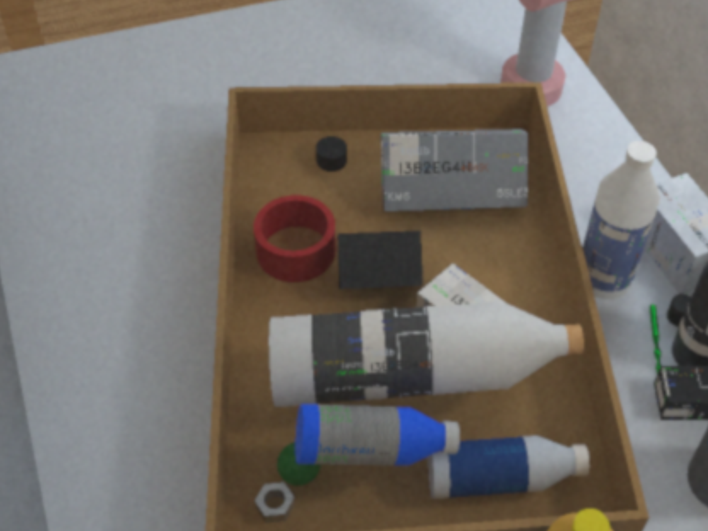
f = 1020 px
### Tell me whether the bottle at column 504, row 467 is closer to the camera than the spot at pixel column 519, row 133.
Yes.

### Depth estimate for the box at column 380, row 259, please. I need it in mm. Tell me briefly.
Looks like 1145 mm.

### Depth to the spot at pixel column 262, row 414, please. I need it in mm. Answer in a sentence.
The spot at pixel column 262, row 414 sits about 1090 mm away.

### Give me the range from the camera to the spot at pixel column 650, row 433. I need it in mm. Answer in a sentence.
That's 1074 mm.

### From where this photo was taken, how far away is the spot at pixel column 451, row 118 in mm? Answer in a sentence.
It's roughly 1341 mm from the lens.

